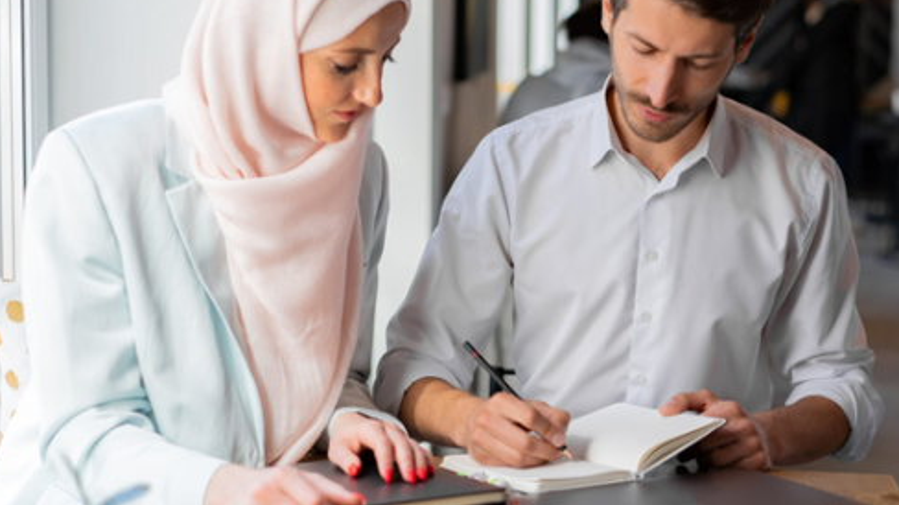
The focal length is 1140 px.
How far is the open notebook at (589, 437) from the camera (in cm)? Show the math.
Edges: (442, 466), (724, 421)
Real size ≈ 33.0 cm
Size in pixels = sqrt((724 - 442)^2 + (466 - 421)^2) = 286 px
Distance from the camera = focal length * real size / size in pixels = 1140 * 33.0 / 286 = 131.5 cm
